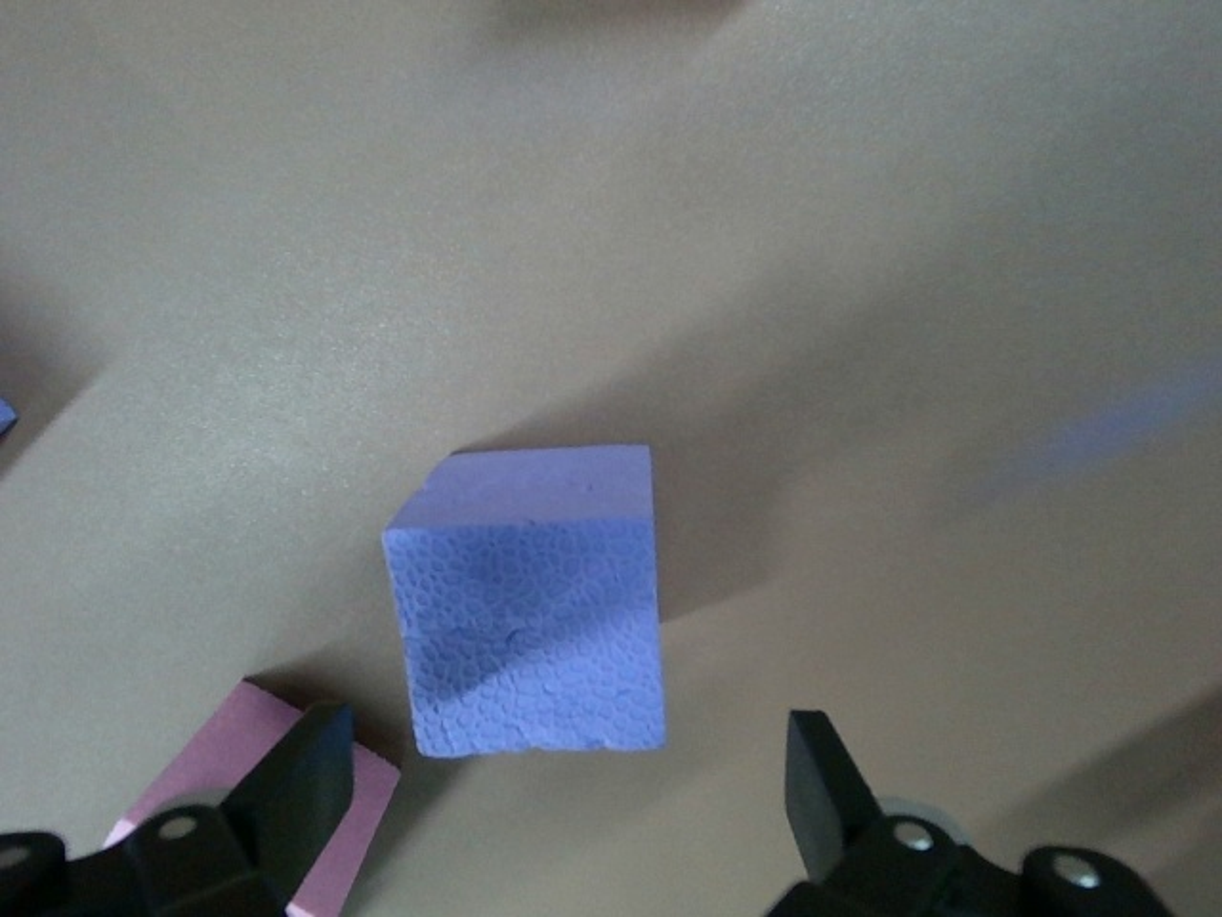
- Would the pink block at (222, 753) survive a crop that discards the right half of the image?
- yes
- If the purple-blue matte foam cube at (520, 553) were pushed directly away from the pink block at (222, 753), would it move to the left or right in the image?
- right
